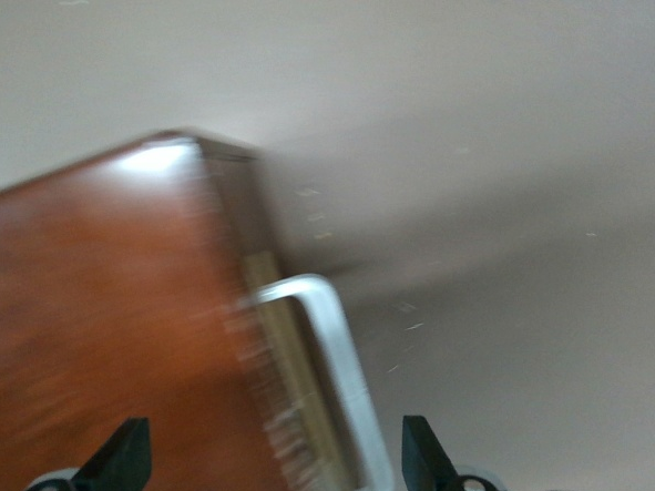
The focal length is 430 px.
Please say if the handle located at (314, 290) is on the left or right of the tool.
Right.

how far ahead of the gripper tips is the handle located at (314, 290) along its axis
About 3.7 inches.

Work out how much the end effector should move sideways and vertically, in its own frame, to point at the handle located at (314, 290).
Right by 0.6 inches, up by 1.7 inches.

